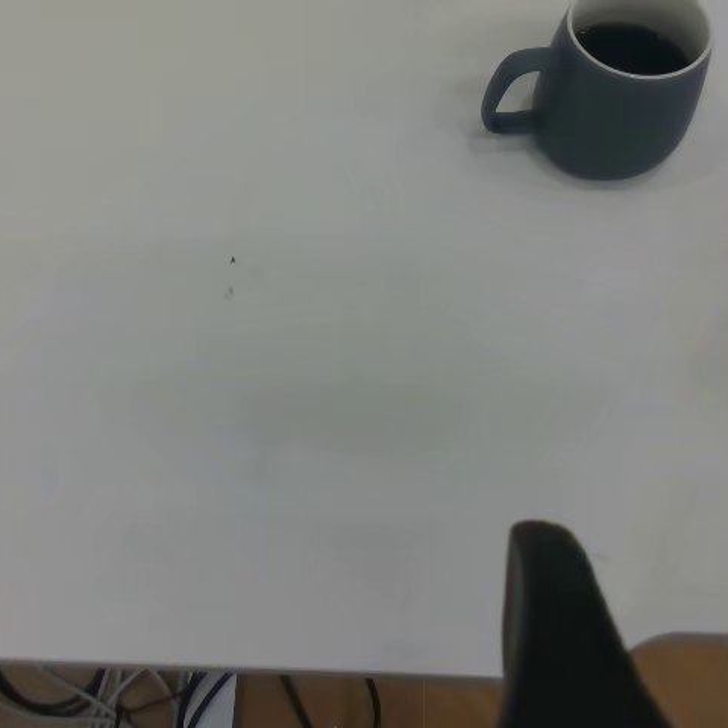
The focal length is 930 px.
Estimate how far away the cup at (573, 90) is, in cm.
50.0
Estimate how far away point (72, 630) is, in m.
0.452
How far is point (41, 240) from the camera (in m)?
0.548
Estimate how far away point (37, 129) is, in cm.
58.3
